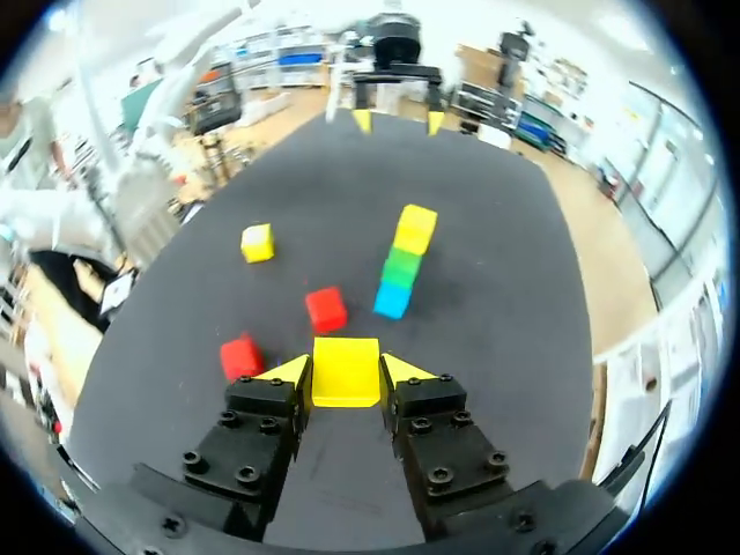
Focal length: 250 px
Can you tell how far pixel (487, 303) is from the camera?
The depth is 26.3 cm.
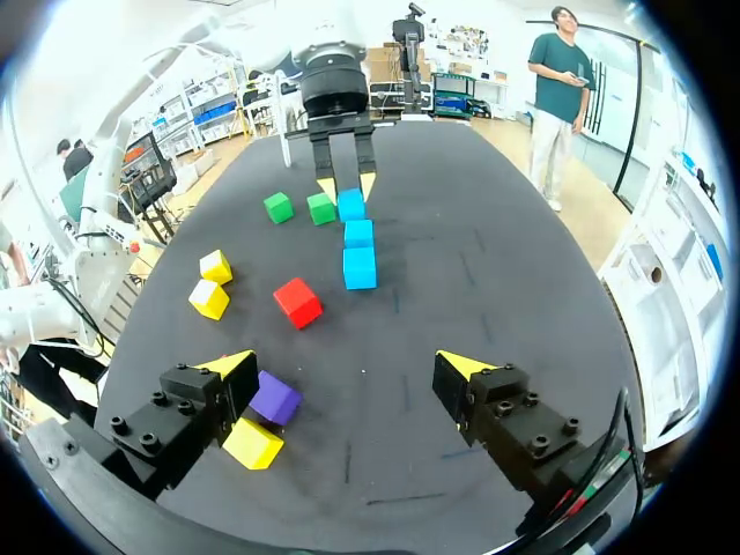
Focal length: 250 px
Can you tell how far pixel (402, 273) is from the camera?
The depth is 25.4 cm.
